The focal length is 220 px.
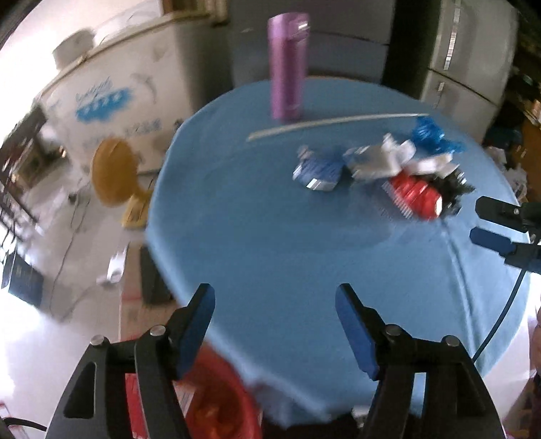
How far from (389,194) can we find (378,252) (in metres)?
0.109

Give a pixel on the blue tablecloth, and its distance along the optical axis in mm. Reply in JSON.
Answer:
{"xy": [274, 235], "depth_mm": 257}

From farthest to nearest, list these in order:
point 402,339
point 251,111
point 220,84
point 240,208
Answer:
point 220,84
point 251,111
point 240,208
point 402,339

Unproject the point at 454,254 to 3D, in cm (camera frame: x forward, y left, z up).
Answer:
(23.3, -26.8, -4.8)

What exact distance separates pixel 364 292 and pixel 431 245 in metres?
0.134

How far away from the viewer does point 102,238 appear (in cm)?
97.2

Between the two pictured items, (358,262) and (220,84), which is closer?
(358,262)

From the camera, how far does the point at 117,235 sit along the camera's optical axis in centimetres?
97.6

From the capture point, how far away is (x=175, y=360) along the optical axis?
0.198 feet

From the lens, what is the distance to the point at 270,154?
34.8cm

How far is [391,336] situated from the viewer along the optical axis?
65 mm

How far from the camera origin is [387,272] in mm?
226

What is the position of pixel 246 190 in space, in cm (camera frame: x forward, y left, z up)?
(30.0, 3.3, 4.0)

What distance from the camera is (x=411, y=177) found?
10.16 inches

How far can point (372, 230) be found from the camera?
0.855 feet

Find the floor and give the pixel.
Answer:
[34,342]

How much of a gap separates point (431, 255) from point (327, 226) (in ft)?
0.509

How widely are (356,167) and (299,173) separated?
84mm

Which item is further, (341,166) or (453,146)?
(453,146)
